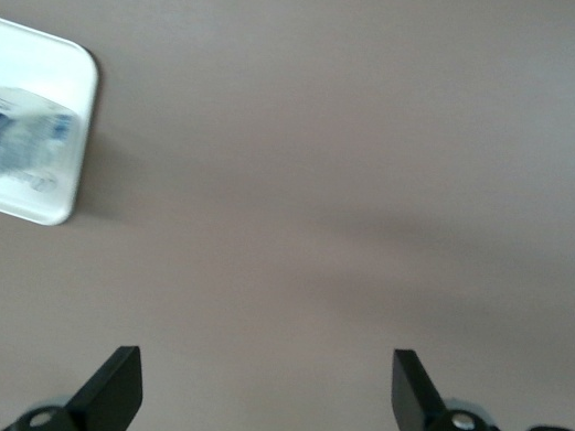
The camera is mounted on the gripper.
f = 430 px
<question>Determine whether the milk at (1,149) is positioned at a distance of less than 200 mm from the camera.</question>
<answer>Nope</answer>
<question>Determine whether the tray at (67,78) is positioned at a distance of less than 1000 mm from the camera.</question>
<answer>Yep</answer>
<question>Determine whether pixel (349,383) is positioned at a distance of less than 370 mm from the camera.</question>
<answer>Nope</answer>
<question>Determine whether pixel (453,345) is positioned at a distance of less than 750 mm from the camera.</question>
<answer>Yep</answer>
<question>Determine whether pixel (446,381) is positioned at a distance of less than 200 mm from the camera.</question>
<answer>Nope</answer>
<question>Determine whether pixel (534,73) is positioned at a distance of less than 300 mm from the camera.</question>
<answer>Nope</answer>
